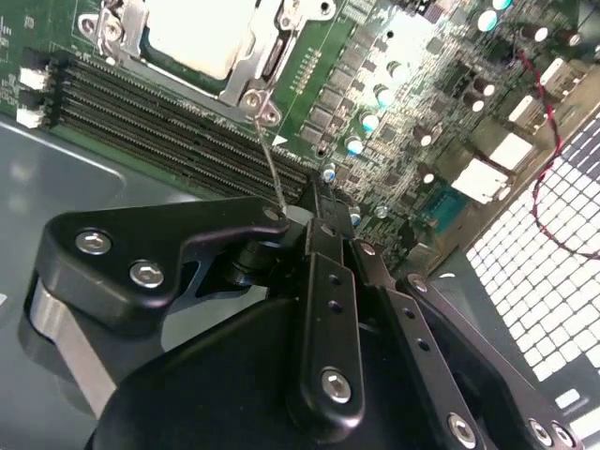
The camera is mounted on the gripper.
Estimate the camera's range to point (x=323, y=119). roughly 18.5 cm
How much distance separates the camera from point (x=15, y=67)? roughly 18.1 cm
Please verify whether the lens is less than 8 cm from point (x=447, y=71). no
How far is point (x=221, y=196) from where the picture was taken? roughly 21.8 cm
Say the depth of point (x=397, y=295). roughly 9.8 cm
